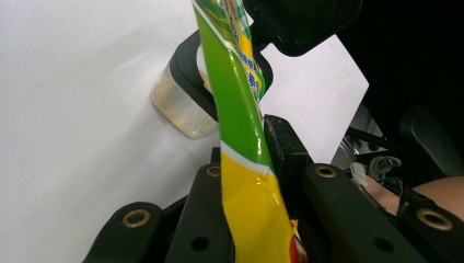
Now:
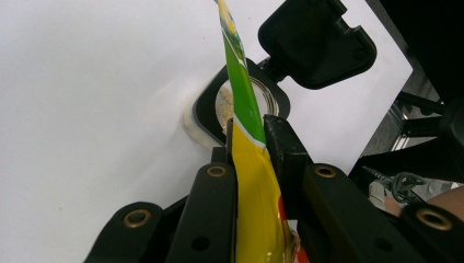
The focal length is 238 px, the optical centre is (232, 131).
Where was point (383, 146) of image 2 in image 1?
hidden
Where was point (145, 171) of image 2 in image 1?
[101, 149]
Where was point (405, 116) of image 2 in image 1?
[356, 151]
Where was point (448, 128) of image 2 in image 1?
[408, 131]
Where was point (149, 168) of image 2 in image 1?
[107, 145]
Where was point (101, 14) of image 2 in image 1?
out of view
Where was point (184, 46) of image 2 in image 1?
[159, 23]
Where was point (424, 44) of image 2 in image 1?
hidden
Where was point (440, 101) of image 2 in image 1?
[383, 137]
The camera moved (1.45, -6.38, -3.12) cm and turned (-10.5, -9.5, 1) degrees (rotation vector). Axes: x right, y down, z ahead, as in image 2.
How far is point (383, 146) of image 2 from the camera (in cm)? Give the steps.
Same point in image 1: hidden, so can't triangulate
Estimated depth ≈ 133.6 cm
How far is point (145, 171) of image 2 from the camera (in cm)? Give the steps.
Same point in image 1: (101, 149)
Lens distortion: small
Corrected for the turn = (101, 149) rotated by (10.5, 9.5, -1) degrees = (148, 107)
Disparity in y = 107 − 171 = -64 px
Pixels from centre = 107 − 131 = -24 px
Depth = (focal length × move down − pixels from centre × move ahead) ÷ disparity = (238 × (-6.38) − (-24) × (-3.12)) ÷ (-64) = (-1518.44 − 74.88) ÷ (-64) = -1593.32 ÷ (-64) = 24.9 cm
